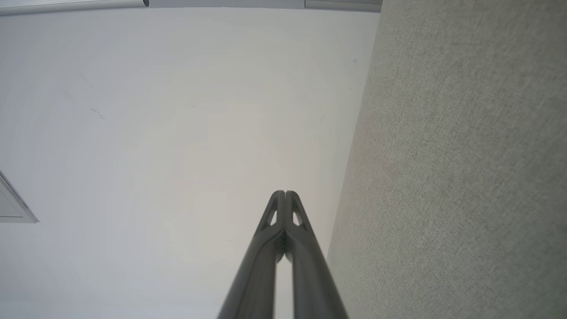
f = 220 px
> Give me the depth of the point at (337, 57). Measure in centimetres. Just the number.
50.5
> How far does the point at (492, 187) lie from the point of view of this shot? Measure in centimetres. Just the number.
12.5
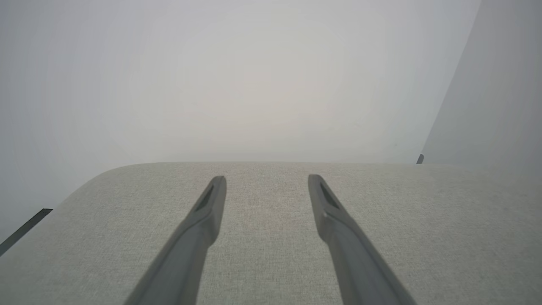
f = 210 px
> Give me the depth of the point at (258, 108). Measure in centimetres. Just the number.
61.2
> How far does the point at (48, 59) lie from the point of view of this shot? Measure in centimetres. Just the number.
52.4
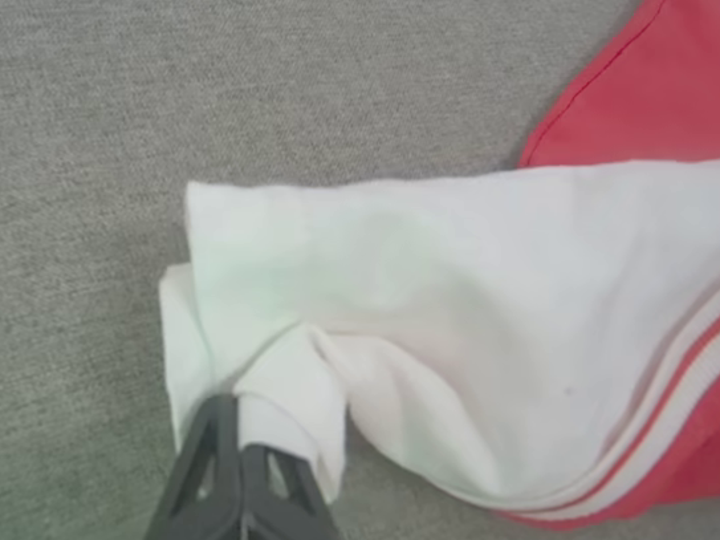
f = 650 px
> Give me the depth of the point at (710, 495). Measure in centimetres. Just the number.
18.6
> How far does the point at (32, 296) lie from the point of view of this shot? Measure in centimetres. Just the number.
12.3
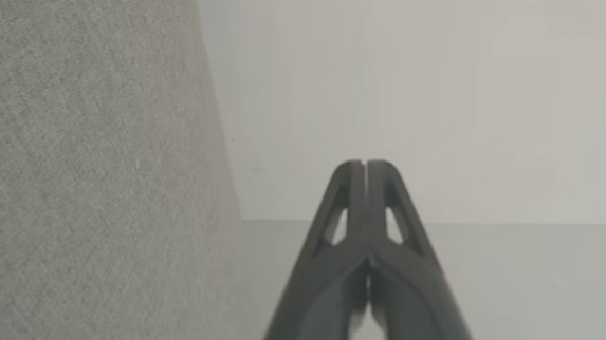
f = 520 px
> Give me the depth of the point at (165, 98). Measure in centimetres. Just the number.
32.0
> How far does the point at (113, 331) lie from the point of view of this shot? Measure in centimetres. Just the number.
27.3
